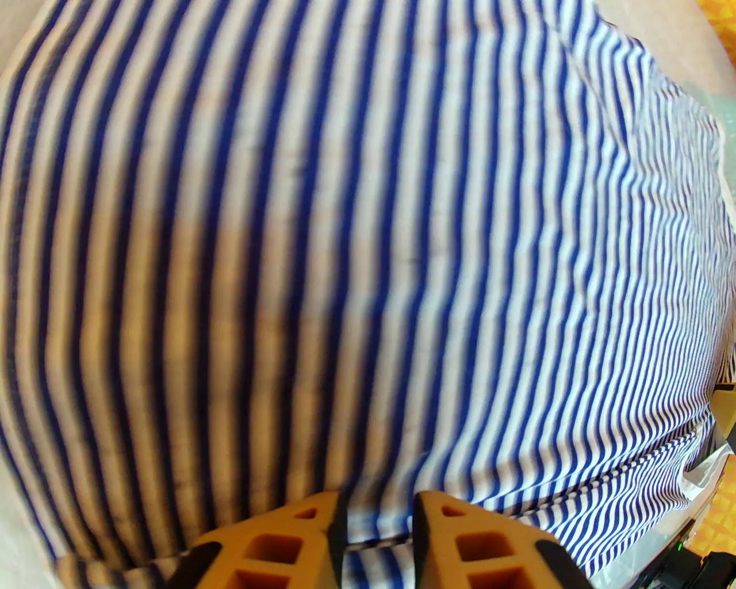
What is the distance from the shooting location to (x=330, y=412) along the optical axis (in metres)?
0.087

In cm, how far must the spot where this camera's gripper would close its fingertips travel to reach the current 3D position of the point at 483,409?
4.4

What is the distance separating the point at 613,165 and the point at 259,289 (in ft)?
0.428

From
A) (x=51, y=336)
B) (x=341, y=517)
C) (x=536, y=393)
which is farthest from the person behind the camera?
(x=536, y=393)

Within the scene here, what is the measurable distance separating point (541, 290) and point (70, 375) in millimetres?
126

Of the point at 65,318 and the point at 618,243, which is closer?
the point at 65,318

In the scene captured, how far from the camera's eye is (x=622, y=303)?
0.128 metres

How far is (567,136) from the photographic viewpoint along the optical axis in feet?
0.344

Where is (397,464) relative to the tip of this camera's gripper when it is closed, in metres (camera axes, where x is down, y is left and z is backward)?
(-0.003, -0.013, -0.005)

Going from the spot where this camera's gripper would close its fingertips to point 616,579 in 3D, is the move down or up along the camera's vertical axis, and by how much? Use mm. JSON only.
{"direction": "down", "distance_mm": 212}

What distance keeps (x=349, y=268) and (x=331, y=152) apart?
0.026m

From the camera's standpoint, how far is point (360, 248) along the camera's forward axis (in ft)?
0.275

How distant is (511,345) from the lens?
10.6cm

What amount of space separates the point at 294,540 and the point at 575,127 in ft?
0.472

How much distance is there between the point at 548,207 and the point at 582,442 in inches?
3.84

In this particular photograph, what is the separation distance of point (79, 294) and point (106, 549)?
0.073 m

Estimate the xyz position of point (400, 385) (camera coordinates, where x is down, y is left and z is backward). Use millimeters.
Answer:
(20, -8, -93)

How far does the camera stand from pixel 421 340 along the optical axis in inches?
3.68

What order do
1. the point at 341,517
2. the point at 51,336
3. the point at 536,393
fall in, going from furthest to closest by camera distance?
the point at 536,393, the point at 341,517, the point at 51,336

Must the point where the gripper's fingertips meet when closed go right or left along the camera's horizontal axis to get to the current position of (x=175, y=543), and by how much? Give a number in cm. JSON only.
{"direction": "left", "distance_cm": 4.7}

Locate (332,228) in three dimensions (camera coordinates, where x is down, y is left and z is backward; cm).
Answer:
(-1.6, 0.8, -8.1)

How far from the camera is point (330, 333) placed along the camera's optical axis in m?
0.084

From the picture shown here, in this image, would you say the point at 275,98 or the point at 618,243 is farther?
the point at 618,243

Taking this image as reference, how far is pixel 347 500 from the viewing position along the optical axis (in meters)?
0.092

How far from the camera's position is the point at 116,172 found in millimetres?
62

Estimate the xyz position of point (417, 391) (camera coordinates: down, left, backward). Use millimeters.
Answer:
(22, -12, -96)

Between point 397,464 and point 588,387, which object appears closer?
point 397,464
